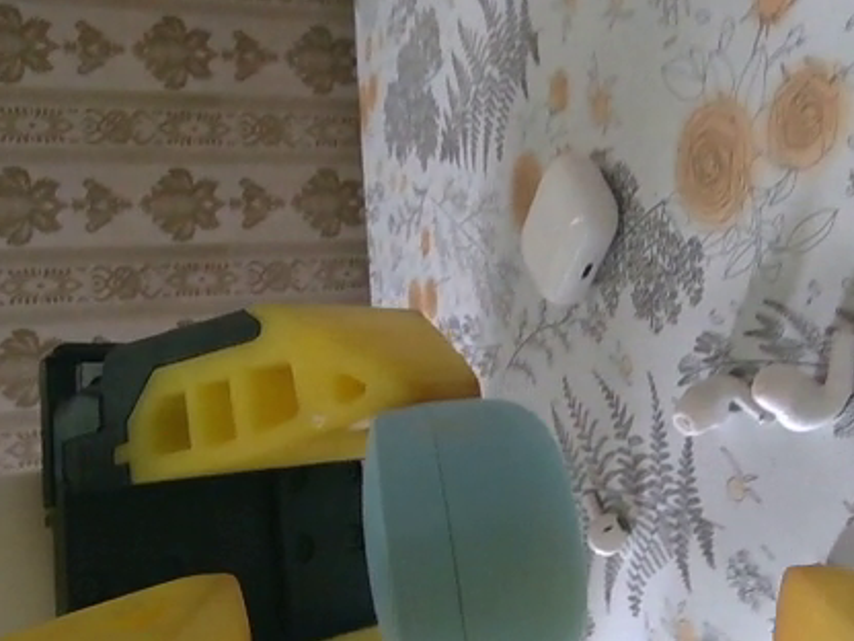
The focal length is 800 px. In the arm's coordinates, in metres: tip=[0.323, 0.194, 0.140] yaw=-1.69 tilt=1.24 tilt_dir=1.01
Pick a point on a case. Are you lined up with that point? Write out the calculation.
Case: pixel (467, 541)
Where the gripper would land if lowered straight down: (538, 604)
Error right in the picture ≈ -0.006 m
Error up in the picture ≈ 0.007 m
Picture right, in the arm's axes = (cos(yaw), sin(yaw)) = (cos(-1.69), sin(-1.69)) = (-0.119, -0.993)
Picture up, in the arm's axes = (-sin(yaw), cos(yaw)) = (0.993, -0.119)
Move = error right × picture right + error up × picture up = -0.006 × (-0.119, -0.993) + 0.007 × (0.993, -0.119) = (0.008, 0.005) m
New position = tip + move = (0.323, 0.194) + (0.008, 0.005) = (0.331, 0.199) m
Length of the move = √(0.008² + 0.005²) = 0.009 m
Lined up (within 0.02 m)? 0.009 < 0.02, so yes
